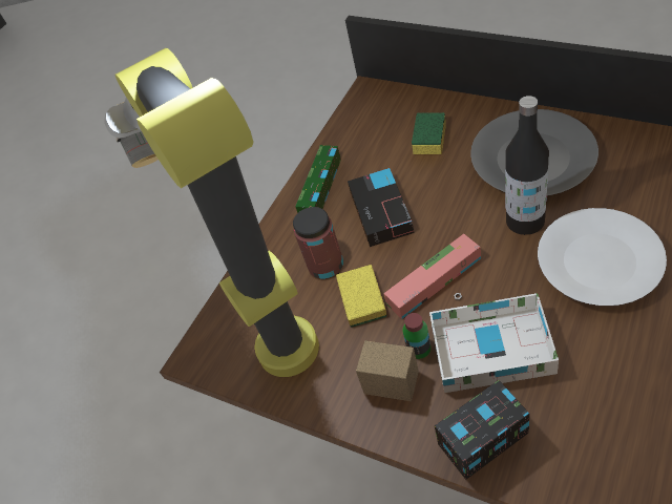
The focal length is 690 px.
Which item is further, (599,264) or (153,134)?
(599,264)

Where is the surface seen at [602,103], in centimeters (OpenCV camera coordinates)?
(58.2, -32.5, 148.3)

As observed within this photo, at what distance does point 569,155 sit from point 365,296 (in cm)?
54.2

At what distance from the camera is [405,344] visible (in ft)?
3.98

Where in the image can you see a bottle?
(526,173)

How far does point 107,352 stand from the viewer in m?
2.41

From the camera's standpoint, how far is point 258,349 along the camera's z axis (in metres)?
1.25

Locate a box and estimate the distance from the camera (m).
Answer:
(319,177), 1.480 m

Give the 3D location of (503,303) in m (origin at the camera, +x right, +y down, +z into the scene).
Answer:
(0.295, 0.092, 1.205)

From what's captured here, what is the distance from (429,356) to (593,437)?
0.30 meters

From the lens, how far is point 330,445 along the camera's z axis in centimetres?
203.2

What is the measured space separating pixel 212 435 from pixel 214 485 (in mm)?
159

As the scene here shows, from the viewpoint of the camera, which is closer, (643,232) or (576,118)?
(643,232)

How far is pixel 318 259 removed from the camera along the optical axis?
1310 millimetres

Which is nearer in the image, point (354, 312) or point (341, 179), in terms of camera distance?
point (354, 312)

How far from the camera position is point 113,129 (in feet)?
4.15

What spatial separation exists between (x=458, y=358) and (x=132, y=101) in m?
0.69

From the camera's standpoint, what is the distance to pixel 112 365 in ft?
7.77

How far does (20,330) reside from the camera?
254.6 centimetres

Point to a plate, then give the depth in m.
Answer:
(560, 139), 1.466 m
